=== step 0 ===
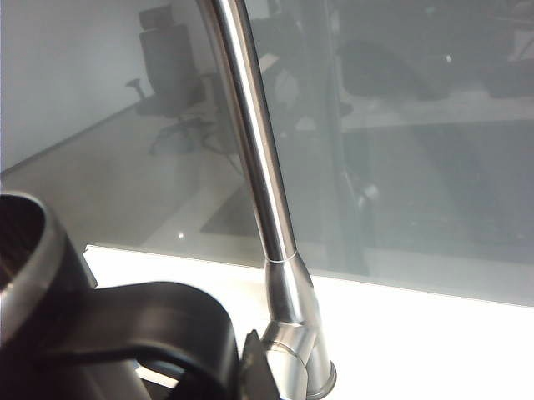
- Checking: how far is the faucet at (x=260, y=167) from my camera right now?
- around 23.5 centimeters
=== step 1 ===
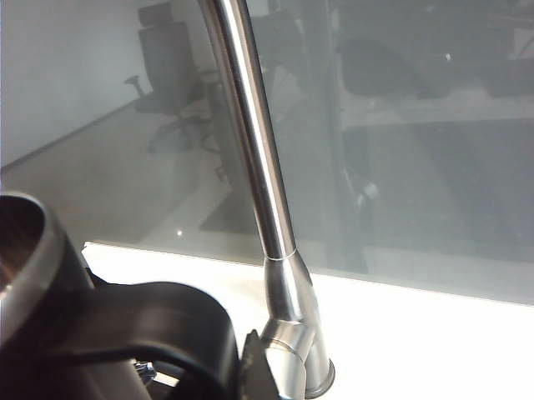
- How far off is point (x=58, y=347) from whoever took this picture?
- around 6.3 centimeters
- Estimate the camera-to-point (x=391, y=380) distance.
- around 32.4 centimeters
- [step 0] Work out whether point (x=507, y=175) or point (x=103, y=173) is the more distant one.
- point (x=103, y=173)
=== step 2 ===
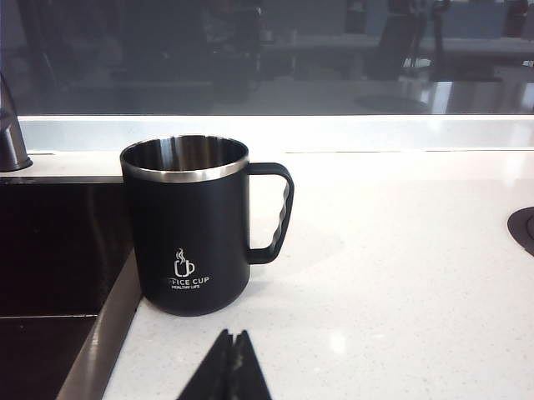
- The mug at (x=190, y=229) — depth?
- around 23.3 centimeters
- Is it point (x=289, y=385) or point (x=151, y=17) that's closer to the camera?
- point (x=289, y=385)
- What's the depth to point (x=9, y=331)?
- around 34.4 centimeters
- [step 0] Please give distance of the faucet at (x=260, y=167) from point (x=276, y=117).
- around 8.0 centimeters
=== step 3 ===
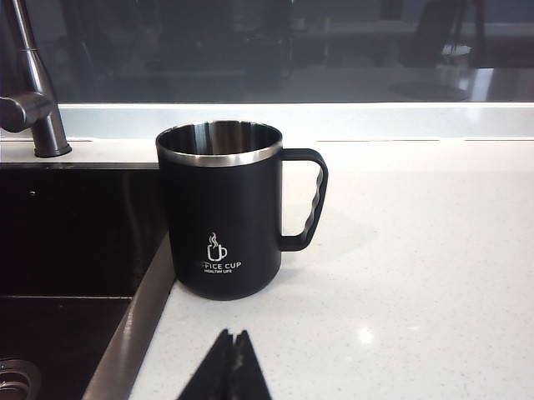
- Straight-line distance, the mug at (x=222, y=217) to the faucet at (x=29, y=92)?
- around 42.3 centimeters
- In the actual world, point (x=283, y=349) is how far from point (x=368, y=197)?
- around 23.4 centimeters
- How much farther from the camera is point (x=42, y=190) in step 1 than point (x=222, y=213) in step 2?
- 23.8 centimeters
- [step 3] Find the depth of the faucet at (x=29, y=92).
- around 50.3 centimeters
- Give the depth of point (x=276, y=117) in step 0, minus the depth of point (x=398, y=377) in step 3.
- 9.0 centimeters
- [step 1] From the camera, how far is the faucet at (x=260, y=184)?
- around 24.2 centimeters
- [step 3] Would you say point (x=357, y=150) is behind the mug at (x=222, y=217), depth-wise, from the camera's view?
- yes
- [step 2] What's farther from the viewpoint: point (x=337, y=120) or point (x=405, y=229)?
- point (x=337, y=120)
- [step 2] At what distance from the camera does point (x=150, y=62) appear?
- around 56.5 centimeters
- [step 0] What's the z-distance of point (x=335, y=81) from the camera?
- around 26.9 centimeters
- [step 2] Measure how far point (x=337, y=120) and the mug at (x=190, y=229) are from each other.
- around 42.6 centimeters
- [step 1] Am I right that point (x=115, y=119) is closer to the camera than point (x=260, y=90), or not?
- no
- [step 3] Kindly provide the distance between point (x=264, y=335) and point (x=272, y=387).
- around 3.7 centimeters
